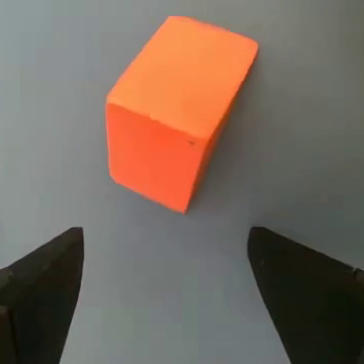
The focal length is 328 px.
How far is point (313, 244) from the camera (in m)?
0.105
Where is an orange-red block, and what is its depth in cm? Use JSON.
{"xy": [179, 111], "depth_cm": 8.4}
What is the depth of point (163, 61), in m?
0.093
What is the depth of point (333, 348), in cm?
6.8
